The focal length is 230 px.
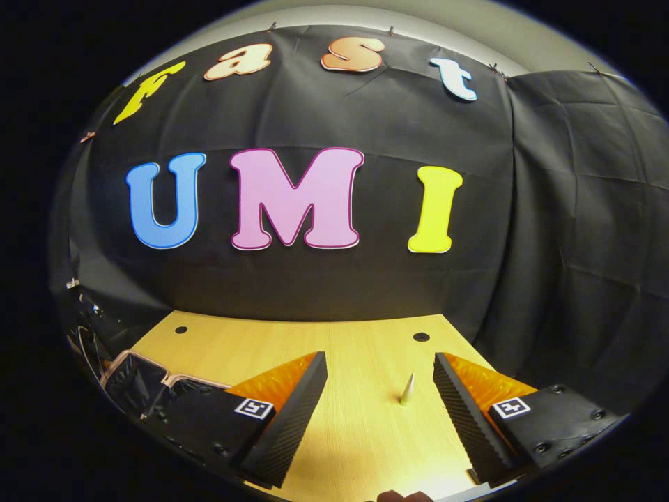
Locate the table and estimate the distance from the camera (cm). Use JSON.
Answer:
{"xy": [360, 349], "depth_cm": 57.8}

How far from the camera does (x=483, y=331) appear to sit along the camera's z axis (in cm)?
74.5

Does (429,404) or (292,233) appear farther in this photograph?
(292,233)

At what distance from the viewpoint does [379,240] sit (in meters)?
0.612

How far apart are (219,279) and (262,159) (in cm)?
41.0

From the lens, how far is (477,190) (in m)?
0.605

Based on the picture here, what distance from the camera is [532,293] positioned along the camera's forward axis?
0.558 meters

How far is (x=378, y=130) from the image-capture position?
1.713 feet

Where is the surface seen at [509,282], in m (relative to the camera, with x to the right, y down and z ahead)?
(0.669, 0.136, 0.658)

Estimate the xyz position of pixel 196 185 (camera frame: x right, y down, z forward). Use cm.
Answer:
(-39.2, -20.1, 50.3)

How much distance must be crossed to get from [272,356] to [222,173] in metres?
0.574

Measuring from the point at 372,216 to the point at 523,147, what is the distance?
0.717 m

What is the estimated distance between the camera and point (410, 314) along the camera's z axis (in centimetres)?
72.7

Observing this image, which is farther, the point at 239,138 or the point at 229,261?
the point at 229,261

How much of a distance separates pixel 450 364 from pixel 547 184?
0.856 meters

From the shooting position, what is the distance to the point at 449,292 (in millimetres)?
707

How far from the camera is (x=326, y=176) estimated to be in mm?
539

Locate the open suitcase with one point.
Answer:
(132,380)
